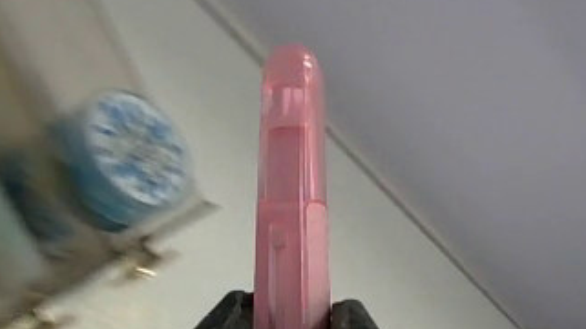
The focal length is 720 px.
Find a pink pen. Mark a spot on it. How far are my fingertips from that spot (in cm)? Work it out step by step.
Where the fingertips would meet: pixel (294, 309), depth ≈ 14.9 cm
Pink pen: pixel (291, 284), depth ≈ 12.7 cm
Forward = object depth - fingertip depth = 12.7 - 14.9 = -2.2 cm
Right of the fingertips ≈ 0.0 cm
Down from the fingertips ≈ -0.7 cm
Straight-line distance = √(forward² + right² + down²) = √((-2.2)² + 0.0² + (-0.7)²) = 2.3 cm
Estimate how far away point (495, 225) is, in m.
0.850
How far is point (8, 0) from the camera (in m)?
0.361
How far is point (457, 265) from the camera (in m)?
0.860
